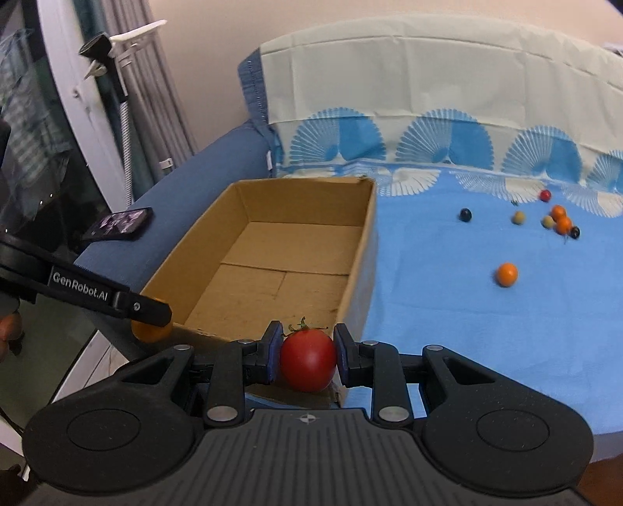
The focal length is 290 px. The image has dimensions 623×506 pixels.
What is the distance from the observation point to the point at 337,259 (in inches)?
19.42

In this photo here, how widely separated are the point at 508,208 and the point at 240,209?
1.934ft

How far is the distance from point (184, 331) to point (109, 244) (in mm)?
259

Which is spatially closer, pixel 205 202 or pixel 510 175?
pixel 205 202

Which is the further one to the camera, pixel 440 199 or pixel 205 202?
pixel 440 199

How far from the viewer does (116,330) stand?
375 millimetres

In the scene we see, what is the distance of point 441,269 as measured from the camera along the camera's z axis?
46.2 centimetres

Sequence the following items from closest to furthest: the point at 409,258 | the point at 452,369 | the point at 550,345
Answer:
the point at 452,369, the point at 550,345, the point at 409,258

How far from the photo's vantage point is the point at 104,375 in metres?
0.91

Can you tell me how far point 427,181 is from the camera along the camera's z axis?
2.160 ft

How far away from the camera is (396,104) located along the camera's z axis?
25.15 inches

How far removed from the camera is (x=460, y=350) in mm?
346

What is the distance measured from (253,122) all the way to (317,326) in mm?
645

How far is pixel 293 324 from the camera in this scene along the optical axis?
1.349ft

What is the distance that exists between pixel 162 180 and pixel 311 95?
17.44 inches

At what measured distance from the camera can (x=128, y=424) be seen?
4.7 cm

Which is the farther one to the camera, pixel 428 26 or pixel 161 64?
pixel 161 64

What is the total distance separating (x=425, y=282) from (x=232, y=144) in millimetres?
588

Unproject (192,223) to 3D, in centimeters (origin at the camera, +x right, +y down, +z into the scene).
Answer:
(-22.0, -7.2, 51.6)

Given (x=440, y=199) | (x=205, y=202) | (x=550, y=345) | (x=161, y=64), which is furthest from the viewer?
(x=161, y=64)

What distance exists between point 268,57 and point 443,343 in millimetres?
812

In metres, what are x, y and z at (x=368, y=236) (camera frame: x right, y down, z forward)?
(0.079, -0.034, 0.379)

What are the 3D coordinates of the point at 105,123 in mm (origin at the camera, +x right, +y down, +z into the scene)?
(-804, -544, 849)
